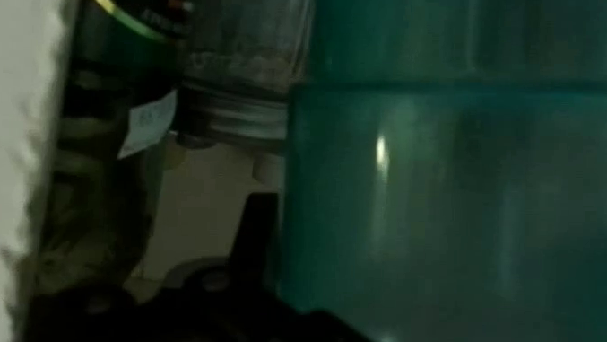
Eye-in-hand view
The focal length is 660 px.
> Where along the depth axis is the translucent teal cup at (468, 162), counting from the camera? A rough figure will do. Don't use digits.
twelve centimetres
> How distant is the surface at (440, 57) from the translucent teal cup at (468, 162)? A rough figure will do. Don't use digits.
two centimetres
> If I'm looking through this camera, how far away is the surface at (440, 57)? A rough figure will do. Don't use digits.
thirteen centimetres
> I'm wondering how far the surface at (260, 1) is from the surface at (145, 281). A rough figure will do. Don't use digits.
twenty-seven centimetres
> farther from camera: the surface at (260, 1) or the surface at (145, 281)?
the surface at (145, 281)
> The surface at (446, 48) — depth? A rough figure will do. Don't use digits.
thirteen centimetres
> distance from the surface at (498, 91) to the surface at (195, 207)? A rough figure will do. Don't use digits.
thirty-three centimetres
